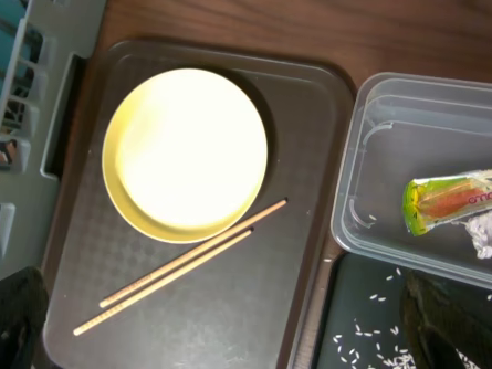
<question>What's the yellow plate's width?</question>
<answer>189 mm</answer>
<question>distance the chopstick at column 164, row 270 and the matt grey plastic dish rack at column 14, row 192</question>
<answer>181 mm</answer>
